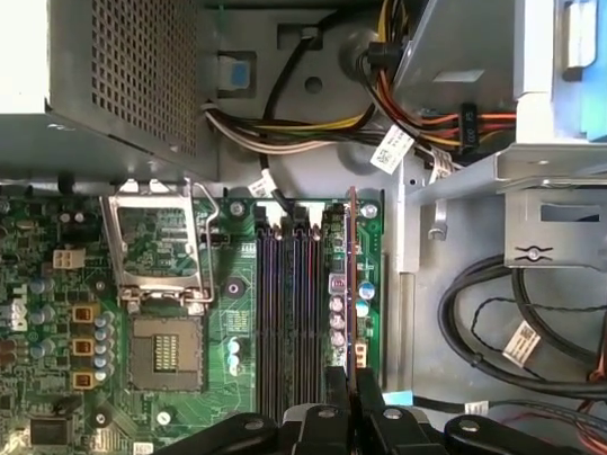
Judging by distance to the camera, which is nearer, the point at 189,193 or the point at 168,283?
the point at 189,193

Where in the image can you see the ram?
(351,285)

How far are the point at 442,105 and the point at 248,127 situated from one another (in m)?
0.099

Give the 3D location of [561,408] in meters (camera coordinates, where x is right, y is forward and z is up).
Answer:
(0.136, 0.225, -0.095)

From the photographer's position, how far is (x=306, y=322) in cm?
23.6

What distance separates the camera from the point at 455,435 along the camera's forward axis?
0.099m

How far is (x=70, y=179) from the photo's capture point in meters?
0.255

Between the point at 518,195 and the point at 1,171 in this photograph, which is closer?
the point at 518,195

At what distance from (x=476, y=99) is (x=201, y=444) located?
189 mm

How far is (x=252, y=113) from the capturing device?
254 millimetres

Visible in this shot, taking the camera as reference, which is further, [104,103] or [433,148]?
[433,148]

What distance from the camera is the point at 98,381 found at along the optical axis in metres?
0.249

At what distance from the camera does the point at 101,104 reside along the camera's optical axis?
5.05 inches

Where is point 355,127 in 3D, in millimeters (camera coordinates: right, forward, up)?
(28, 241, 53)

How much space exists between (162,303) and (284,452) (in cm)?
16.0

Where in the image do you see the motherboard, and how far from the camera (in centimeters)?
(162, 341), 24.6 centimeters

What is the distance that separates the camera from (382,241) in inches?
9.78

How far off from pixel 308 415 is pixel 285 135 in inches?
6.34

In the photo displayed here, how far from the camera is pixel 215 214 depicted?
0.737ft
